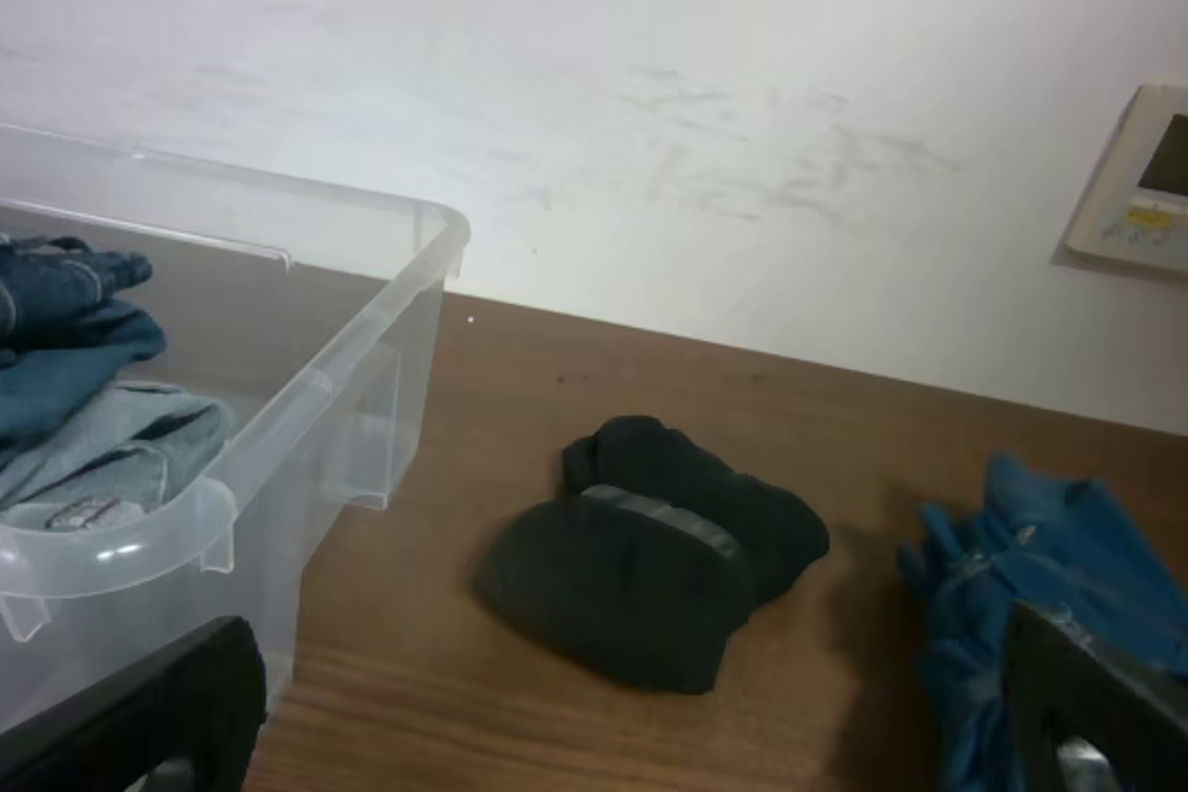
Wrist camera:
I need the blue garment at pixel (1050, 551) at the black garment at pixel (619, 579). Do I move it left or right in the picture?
left

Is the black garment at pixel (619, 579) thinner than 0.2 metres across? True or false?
true

